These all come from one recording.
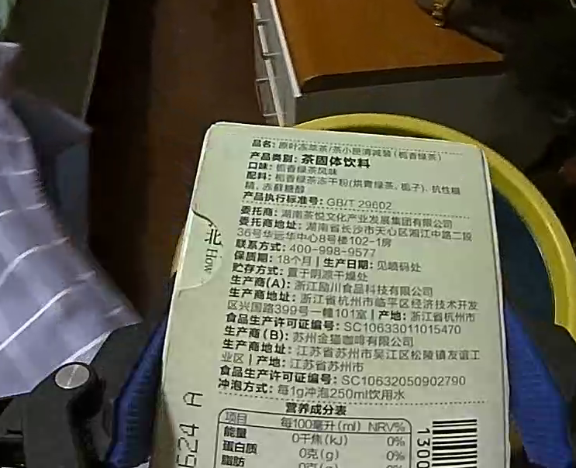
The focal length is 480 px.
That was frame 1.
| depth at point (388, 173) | 11 centimetres. |
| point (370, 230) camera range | 11 centimetres. |
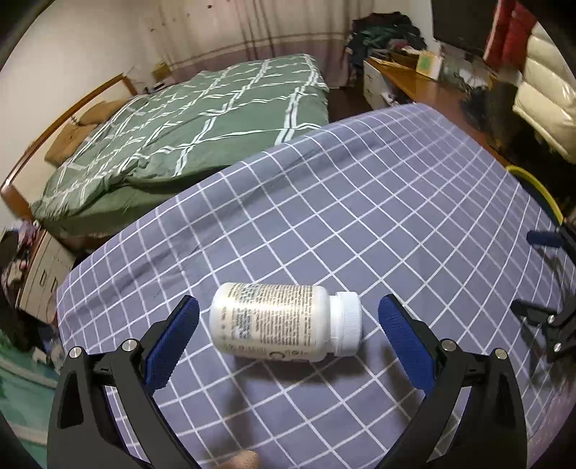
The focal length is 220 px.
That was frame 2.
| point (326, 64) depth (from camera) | 203 centimetres. |
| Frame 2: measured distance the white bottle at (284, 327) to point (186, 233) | 14 centimetres. |
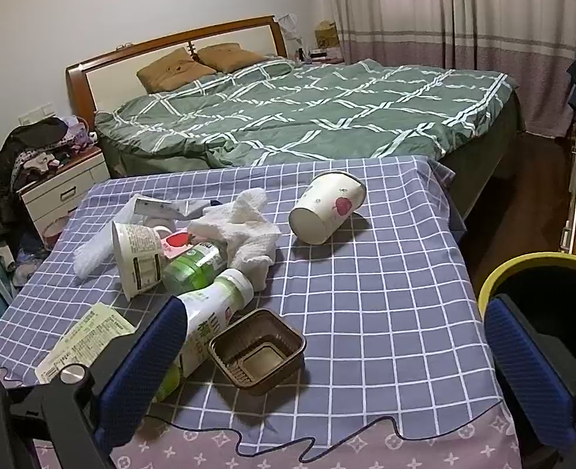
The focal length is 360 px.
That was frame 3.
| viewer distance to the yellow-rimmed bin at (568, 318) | 40 centimetres. |
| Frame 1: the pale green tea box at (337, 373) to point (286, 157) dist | 5 centimetres. |
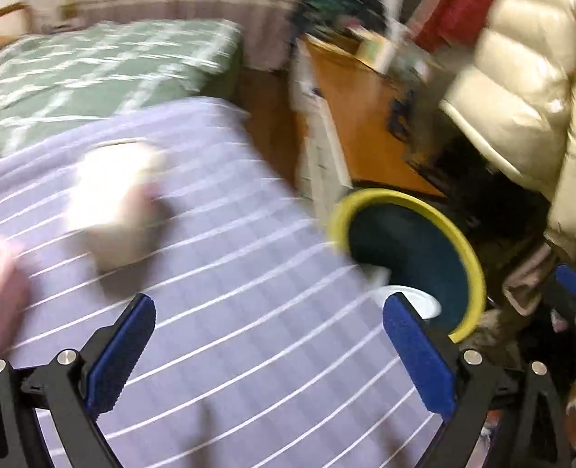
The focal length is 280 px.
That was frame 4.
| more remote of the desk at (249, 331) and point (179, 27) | Point (179, 27). |
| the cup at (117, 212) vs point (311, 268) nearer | The cup at (117, 212). |
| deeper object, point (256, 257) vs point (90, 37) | Point (90, 37). |
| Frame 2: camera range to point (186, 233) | 19 centimetres. |
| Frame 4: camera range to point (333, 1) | 153 centimetres. |
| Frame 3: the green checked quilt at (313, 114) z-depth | 149 centimetres. |
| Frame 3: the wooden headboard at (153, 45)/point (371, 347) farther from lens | The wooden headboard at (153, 45). |
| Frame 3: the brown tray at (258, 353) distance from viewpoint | 32 centimetres. |
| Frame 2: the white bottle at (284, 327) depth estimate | 11 centimetres. |
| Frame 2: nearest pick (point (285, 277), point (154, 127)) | Point (285, 277). |
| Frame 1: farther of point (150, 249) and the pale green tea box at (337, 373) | Point (150, 249). |
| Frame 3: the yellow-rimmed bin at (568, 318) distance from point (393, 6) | 319 centimetres. |
